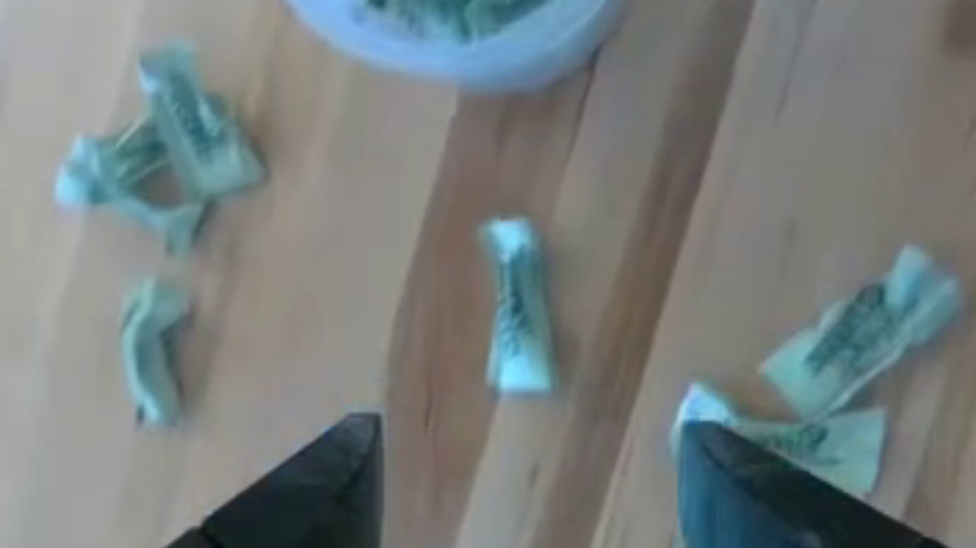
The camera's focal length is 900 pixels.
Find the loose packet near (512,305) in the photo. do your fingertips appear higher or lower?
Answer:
The fingertips are lower in the photo.
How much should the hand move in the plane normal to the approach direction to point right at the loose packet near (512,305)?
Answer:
It's 1 cm to the right and 4 cm down in the gripper's frame.
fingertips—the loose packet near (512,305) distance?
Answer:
I'd put it at 19 cm.
